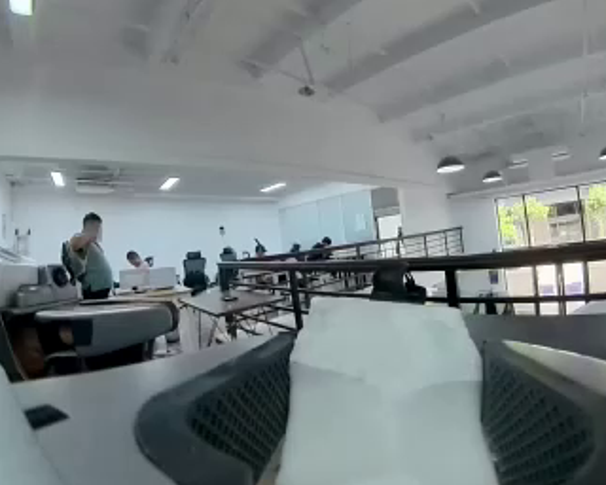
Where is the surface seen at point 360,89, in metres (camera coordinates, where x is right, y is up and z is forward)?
(0.990, 2.915, 4.922)

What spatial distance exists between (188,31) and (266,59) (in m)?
1.298

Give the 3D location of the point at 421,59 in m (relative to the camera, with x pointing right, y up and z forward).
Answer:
(1.786, 2.987, 3.778)

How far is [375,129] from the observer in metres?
5.761

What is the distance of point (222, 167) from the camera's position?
397.2cm

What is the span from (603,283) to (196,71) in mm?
11180

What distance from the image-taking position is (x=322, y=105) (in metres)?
4.932

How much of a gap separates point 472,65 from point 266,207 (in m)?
6.053

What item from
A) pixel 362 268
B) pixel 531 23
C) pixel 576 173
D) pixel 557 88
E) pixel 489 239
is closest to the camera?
pixel 362 268

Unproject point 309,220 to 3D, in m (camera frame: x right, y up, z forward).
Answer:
(0.151, 0.531, 7.137)

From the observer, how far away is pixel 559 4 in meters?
1.920

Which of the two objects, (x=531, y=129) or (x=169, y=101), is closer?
(x=169, y=101)

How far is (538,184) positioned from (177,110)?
308.55 inches

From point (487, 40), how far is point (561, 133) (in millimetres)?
4101

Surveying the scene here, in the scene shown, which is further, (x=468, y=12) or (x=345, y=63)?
(x=345, y=63)

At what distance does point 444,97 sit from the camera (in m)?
4.593

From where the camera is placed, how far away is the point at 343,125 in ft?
17.145

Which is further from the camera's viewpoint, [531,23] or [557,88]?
[557,88]

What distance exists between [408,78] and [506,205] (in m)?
4.400

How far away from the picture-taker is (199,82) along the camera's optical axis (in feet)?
12.014

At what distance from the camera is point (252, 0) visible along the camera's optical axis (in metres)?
2.668

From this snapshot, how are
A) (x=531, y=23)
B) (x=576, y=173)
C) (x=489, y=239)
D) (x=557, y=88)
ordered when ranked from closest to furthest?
(x=531, y=23) < (x=557, y=88) < (x=576, y=173) < (x=489, y=239)

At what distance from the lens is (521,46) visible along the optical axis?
2.966m
